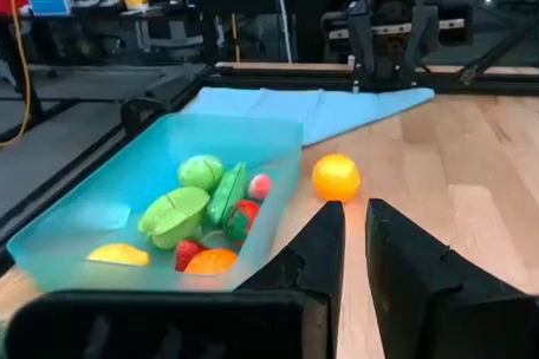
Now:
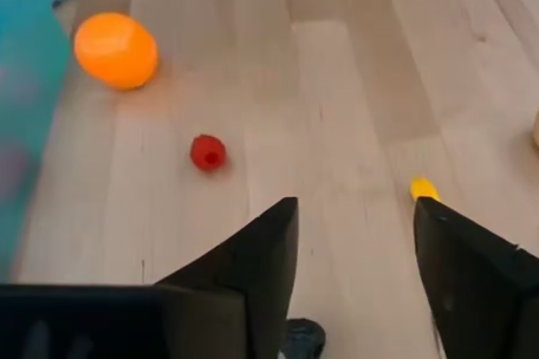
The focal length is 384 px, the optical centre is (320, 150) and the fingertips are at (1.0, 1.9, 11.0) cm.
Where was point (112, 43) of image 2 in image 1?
[340, 170]
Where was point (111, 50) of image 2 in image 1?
[336, 176]
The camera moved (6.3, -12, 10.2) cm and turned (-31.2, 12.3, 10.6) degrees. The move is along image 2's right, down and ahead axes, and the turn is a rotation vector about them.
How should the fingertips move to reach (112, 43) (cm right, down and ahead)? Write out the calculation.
Same point in image 1: (340, 170)
Lens distortion: small
Corrected for the turn = (340, 170) rotated by (31.2, -12.3, -10.6) degrees = (234, -53)
Disparity in x = 234 - 112 = 122 px
Pixels from centre = 234 - 320 = -86 px
Depth = (focal length * move right - pixels from centre * move ahead) / disparity = (384 * 6.3 - (-86) * 10.2) / 122 = (2419.2 - (-877.2)) / 122 = 3296.4 / 122 = 27.0 cm
Right of the camera = (x - centre x) * depth / focal length = (112 - 320) * 27.0 / 384 = -14.6 cm
Down from the camera = (y - centre y) * depth / focal length = (43 - 150) * 27.0 / 384 = -7.5 cm
Offset = (right, down, depth) - fingertips = (-14.6, -7.5, 27.0) - (1.0, 1.9, 11.0) = (-15.6, -9.4, 16.0) cm
Between the fingers? no
